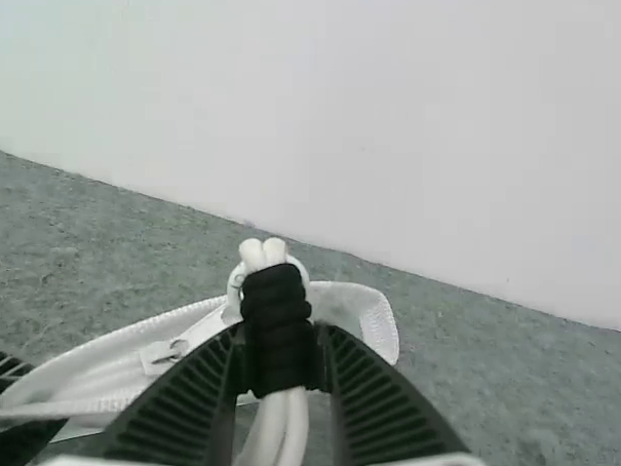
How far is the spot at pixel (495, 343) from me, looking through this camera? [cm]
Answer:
Approximately 49.7 cm.
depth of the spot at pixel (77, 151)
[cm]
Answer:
Approximately 51.1 cm.
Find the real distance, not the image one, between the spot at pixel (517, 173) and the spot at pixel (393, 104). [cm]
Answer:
Approximately 15.4 cm.
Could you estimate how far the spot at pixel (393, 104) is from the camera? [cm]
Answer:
Approximately 46.3 cm.
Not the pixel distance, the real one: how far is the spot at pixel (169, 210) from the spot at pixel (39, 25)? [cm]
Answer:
Approximately 21.5 cm.
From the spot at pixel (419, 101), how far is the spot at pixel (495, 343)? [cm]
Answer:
Approximately 26.9 cm.
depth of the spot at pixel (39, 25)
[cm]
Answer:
Approximately 44.8 cm.
